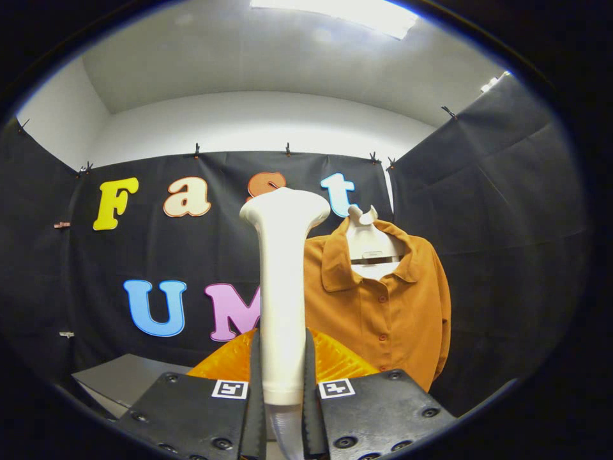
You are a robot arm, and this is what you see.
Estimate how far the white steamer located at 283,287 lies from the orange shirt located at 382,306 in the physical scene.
~0.308 m

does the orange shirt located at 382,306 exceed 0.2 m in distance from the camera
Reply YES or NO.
YES

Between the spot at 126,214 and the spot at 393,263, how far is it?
~1.084 m

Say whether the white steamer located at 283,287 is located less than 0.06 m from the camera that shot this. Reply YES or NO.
NO

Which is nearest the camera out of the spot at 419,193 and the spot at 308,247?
the spot at 308,247

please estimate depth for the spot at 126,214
~0.716 m

